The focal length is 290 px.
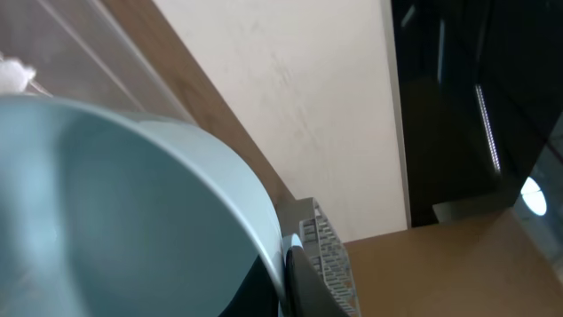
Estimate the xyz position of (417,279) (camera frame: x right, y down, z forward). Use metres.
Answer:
(0.533, 0.472, 1.116)

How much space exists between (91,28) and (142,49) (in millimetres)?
85

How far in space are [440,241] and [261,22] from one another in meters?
1.106

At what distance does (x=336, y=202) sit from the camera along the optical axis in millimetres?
1017

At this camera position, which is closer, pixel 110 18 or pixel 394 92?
pixel 110 18

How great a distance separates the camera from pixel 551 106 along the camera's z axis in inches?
29.18

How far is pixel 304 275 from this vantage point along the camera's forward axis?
0.070 meters

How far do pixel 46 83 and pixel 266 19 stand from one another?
0.352 m

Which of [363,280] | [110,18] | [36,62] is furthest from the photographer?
[363,280]

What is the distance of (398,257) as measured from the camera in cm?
118.3

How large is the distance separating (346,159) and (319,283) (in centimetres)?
78.4

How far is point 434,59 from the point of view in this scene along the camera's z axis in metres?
0.599

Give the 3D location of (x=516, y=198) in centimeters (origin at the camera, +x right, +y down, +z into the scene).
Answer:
(91.3, 15.5, 110.5)

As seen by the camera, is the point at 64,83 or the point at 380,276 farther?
the point at 380,276

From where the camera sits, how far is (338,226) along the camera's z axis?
1167mm

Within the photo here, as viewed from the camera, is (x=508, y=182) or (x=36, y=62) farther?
(x=508, y=182)

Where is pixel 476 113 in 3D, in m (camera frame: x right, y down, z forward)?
(0.502, -0.117, 0.733)

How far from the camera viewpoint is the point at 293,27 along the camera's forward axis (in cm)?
51.6

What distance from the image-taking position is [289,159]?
81.0 centimetres

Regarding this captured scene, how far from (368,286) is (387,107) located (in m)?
0.807

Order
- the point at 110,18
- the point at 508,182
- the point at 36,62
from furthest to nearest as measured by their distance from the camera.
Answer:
the point at 508,182, the point at 110,18, the point at 36,62

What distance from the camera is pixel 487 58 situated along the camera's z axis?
0.606 metres

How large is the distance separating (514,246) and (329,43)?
1.094 m
